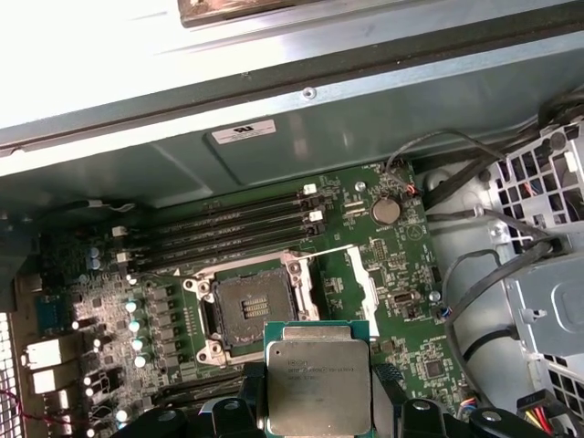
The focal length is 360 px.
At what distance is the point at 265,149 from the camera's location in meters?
0.207

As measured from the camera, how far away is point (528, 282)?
191 mm

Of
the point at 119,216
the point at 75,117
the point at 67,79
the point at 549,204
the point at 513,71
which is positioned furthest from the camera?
the point at 67,79

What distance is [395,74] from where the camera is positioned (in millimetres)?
136

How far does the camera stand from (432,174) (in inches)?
11.73

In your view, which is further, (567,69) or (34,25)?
(34,25)

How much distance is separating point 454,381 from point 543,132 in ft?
0.602

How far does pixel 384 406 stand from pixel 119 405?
0.233 metres

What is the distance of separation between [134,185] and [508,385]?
12.04 inches

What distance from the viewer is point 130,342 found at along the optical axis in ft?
0.905

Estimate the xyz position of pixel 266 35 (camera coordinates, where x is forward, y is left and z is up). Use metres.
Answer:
(0.319, 0.022, 0.168)

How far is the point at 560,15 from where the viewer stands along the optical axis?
0.439ft

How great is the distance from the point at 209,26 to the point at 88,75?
0.386 feet

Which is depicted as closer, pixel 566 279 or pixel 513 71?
pixel 513 71

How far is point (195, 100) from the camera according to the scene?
0.138 metres

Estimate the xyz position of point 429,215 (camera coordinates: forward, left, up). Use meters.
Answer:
(0.291, -0.111, 0.007)

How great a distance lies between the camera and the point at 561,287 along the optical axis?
0.190 metres

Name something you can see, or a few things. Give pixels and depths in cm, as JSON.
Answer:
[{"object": "cpu cover", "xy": [357, 278], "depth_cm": 27.5}]
